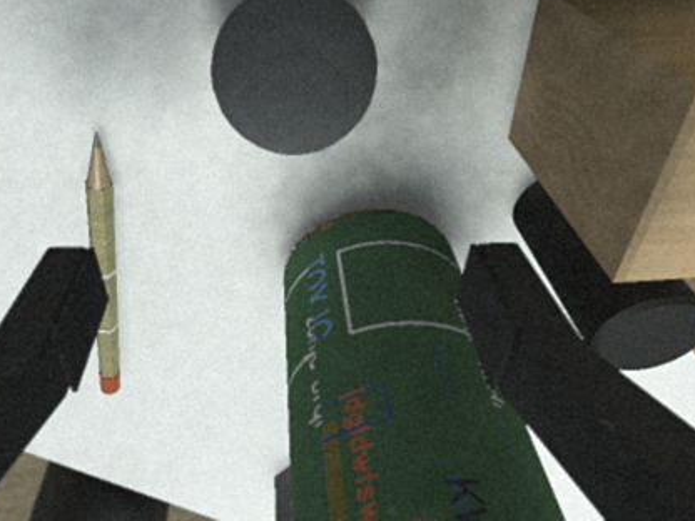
> My fingers vs the can near (396, 384): how far apart, left to right?
(1) 29 mm right
(2) 29 mm left
1
> Project the fingertip-to-pencil near (107, 261) vector onto the approach axis: how long is it?
(1) 121 mm
(2) 57 mm
2
> L/R offset to the pencil near (107, 261) from the tips?
(1) 63 mm left
(2) 63 mm right
1
> right shift needed to reach the block near (672, 122)?
(1) Yes
(2) No
1
> Which way is the cylinder near (605, 306), left or right of the gripper jaws?
(1) right
(2) left
1
> What distance is the can near (396, 384) from the camera at?
(1) 32 mm
(2) 64 mm
(3) 129 mm
3
> How far must the arm move sideways so the gripper is aligned with the ball near (294, 69) (millimetres)? Roughly is fine.
3 mm right
